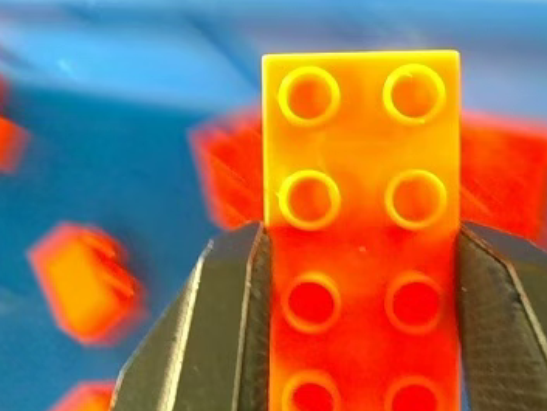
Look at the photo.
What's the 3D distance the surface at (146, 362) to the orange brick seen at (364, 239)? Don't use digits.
Four centimetres.
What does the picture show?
A close-up of a yellow and red-orange studded brick between two dark gripper fingers, with blurred red and orange pieces on blue behind it.
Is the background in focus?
No, the background is blurry.
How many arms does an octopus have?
An octopus has eight arms.
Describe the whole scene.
Two dark gripper fingers are on either side of a studded toy brick that looks yellow at one end and red-orange at the other. Behind it, blurry red and orange pieces are scattered over a blue surface.
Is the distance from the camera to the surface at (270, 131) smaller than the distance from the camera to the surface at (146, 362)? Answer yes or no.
No.
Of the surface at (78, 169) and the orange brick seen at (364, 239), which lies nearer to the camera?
The orange brick seen at (364, 239).
